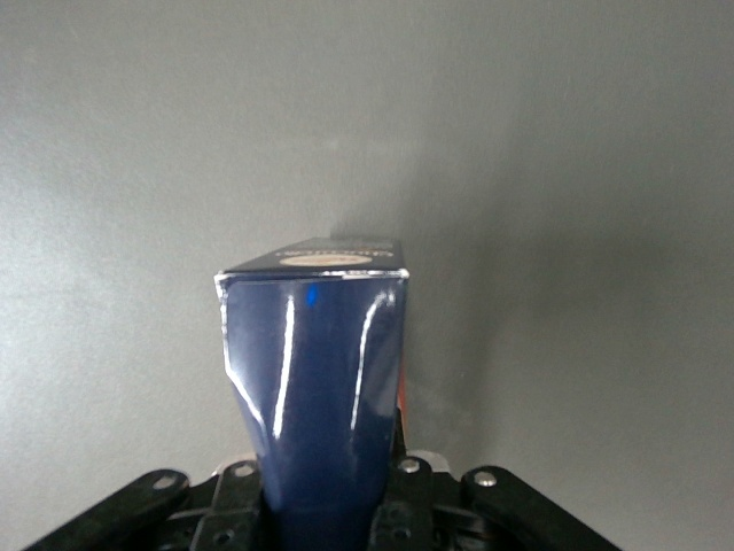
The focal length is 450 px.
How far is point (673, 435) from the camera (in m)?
0.23
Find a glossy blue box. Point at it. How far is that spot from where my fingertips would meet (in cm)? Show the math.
Where the fingertips would meet: at (337, 424), depth ~ 16.3 cm
Glossy blue box: at (314, 309), depth ~ 8.9 cm
Forward = object depth - fingertip depth = 8.9 - 16.3 = -7.4 cm
Right of the fingertips ~ 0.1 cm
Down from the fingertips ~ -4.7 cm
Total distance = sqrt(forward**2 + right**2 + down**2) = sqrt((-7.4)**2 + 0.1**2 + (-4.7)**2) = 8.8 cm
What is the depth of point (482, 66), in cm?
21.3
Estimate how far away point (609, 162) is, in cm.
21.3
